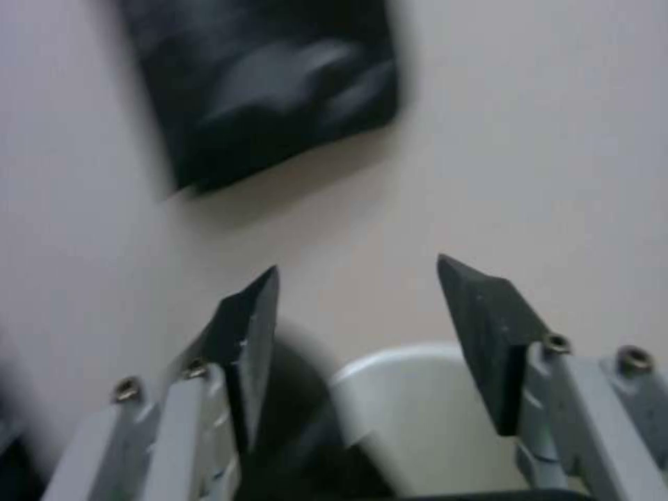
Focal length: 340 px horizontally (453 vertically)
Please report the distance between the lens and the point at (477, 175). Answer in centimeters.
43.3 cm
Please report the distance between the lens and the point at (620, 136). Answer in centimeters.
39.3 cm
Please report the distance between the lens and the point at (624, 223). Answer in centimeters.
42.7 cm
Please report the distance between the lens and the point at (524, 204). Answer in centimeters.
43.7 cm
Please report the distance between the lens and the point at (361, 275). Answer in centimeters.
50.9 cm
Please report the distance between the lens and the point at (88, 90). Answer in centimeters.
45.5 cm
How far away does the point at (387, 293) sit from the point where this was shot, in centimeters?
51.4 cm
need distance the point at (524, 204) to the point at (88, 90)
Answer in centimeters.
59.3 cm
